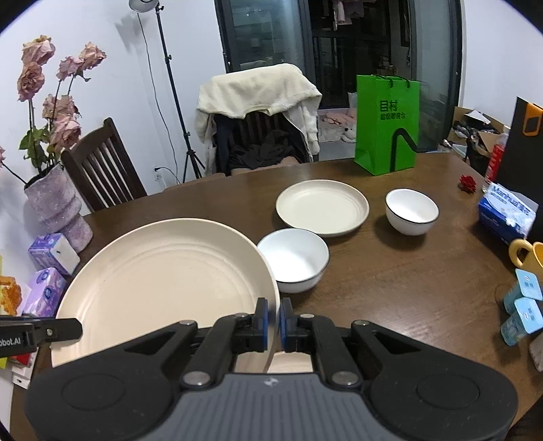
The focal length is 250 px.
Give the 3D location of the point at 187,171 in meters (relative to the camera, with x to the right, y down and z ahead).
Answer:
(-0.632, -0.550, 1.757)

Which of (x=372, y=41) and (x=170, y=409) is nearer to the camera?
(x=170, y=409)

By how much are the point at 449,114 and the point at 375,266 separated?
2.729m

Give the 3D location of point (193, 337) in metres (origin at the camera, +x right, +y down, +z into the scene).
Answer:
(-0.029, 0.034, 0.086)

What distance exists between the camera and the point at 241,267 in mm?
182

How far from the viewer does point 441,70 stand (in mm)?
1625

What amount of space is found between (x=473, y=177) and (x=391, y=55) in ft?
12.001

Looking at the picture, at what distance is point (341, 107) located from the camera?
3345 mm

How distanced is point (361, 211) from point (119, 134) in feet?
3.987

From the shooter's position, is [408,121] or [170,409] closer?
[170,409]

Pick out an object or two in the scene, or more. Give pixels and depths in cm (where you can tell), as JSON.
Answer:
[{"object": "yellow mug", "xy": [528, 256]}, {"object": "green paper bag", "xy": [387, 126], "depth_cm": 55.7}, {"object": "blue tissue box", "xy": [507, 212]}]

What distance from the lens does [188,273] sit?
0.624 ft

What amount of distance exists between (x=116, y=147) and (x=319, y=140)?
89.27 inches

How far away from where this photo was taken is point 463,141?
5.883ft

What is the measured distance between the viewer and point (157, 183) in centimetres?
155.4

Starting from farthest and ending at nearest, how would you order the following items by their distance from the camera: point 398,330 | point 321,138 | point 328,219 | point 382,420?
point 321,138, point 328,219, point 398,330, point 382,420

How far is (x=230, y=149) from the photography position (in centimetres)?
131.4

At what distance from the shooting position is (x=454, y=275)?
1.251 feet
